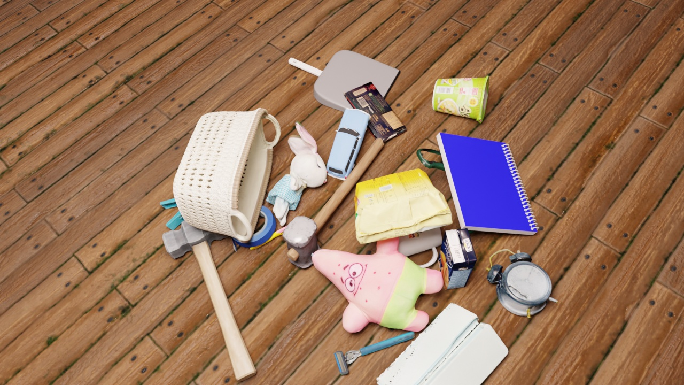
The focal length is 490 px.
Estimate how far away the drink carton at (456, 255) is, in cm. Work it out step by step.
Endpoints: (450, 229), (463, 287)
True span ≈ 10.2 cm
Span in the image = √((463 − 450)² + (287 − 229)²) = 59 px
Depth = focal length × true span / span in the image = 490 × 10.2 / 59 = 84.7 cm
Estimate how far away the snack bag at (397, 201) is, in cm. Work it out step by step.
Endpoints: (354, 224), (447, 201)
True span ≈ 17.1 cm
Span in the image = √((447 − 354)² + (224 − 201)²) = 96 px
Depth = focal length × true span / span in the image = 490 × 17.1 / 96 = 87.3 cm
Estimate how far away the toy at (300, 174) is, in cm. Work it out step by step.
Endpoints: (313, 138), (280, 226)
True span ≈ 19.0 cm
Span in the image = √((313 − 280)² + (226 − 138)²) = 94 px
Depth = focal length × true span / span in the image = 490 × 19.0 / 94 = 99.0 cm
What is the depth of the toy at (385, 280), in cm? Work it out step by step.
Endpoints: (321, 273), (441, 274)
True span ≈ 21.2 cm
Span in the image = √((441 − 321)² + (274 − 273)²) = 120 px
Depth = focal length × true span / span in the image = 490 × 21.2 / 120 = 86.6 cm
